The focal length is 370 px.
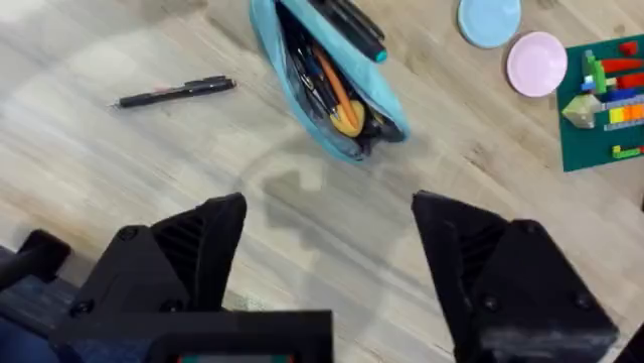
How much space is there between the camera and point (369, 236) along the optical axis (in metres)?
0.48

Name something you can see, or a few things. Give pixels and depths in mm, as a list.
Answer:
- pen [176,93]: 423 mm
- bag [327,86]: 413 mm

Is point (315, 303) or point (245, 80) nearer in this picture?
point (245, 80)

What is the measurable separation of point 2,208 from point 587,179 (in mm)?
738

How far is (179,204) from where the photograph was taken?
448mm

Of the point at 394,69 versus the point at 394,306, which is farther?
the point at 394,306

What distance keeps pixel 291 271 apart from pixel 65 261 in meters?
0.27

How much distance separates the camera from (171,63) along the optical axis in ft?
1.40

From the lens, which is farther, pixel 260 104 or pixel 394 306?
pixel 394 306

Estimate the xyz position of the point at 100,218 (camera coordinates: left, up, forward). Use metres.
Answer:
(0.271, -0.050, 0.440)

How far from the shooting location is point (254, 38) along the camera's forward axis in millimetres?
432

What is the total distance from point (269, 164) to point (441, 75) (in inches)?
9.54

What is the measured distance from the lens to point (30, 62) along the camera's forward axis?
409 mm

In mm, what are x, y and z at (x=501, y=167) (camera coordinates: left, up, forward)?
(-232, 11, 487)

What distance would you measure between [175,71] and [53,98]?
139 mm

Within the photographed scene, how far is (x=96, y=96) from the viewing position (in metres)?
0.42

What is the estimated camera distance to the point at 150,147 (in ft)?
1.43

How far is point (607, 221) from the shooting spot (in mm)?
515
